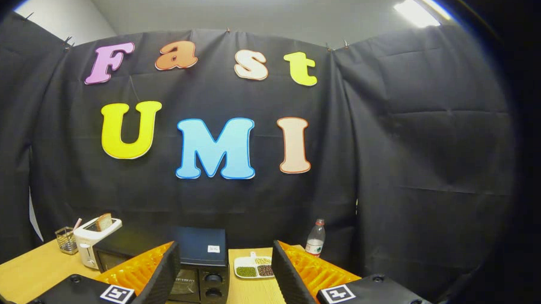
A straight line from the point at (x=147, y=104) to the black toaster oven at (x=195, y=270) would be 0.826 m long.
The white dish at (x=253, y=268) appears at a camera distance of 0.542 m.
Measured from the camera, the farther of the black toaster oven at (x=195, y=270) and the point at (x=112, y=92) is the point at (x=112, y=92).
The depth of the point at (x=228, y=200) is 0.832 m.
